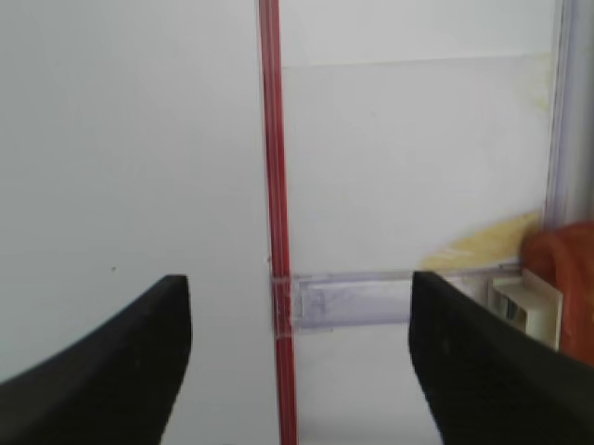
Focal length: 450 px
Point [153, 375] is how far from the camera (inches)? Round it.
I'd say 4 in.

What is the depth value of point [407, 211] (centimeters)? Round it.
Close to 27 cm.

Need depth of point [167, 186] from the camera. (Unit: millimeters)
About 262 mm from the camera.

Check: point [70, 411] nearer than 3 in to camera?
yes

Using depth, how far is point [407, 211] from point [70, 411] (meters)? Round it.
Just about 0.23 m.

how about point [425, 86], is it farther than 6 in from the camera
yes

